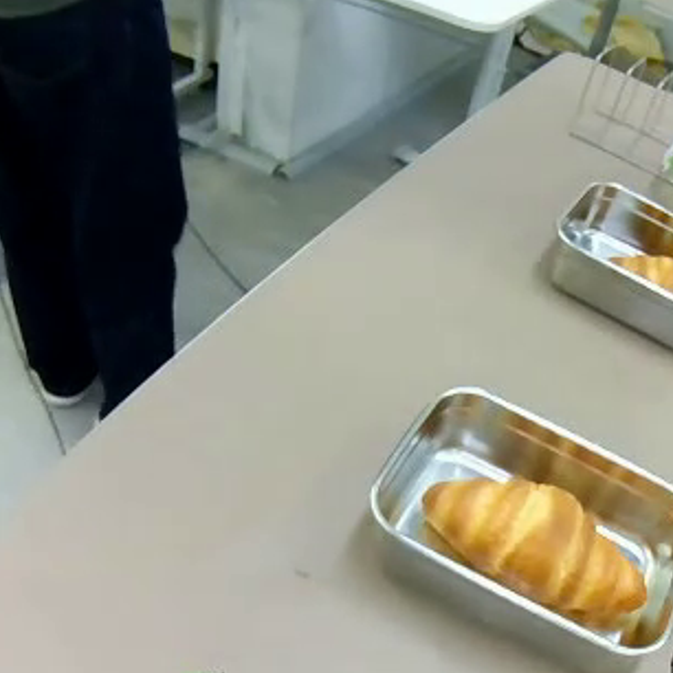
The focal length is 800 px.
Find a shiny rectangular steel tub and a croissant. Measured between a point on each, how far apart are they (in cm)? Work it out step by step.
Shiny rectangular steel tub: pixel (471, 436), depth ≈ 50.7 cm
Croissant: pixel (520, 531), depth ≈ 45.7 cm
Offset in the image plane ≈ 6.1 cm
Depth offset = 50.7 - 45.7 = 5.0 cm
Total distance = sqrt(offset in the image plane^2 + depth offset^2) = sqrt(6.1^2 + 5.0^2) = 7.9 cm
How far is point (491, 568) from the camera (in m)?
0.456
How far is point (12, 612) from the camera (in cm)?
40.1
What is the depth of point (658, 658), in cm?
46.8
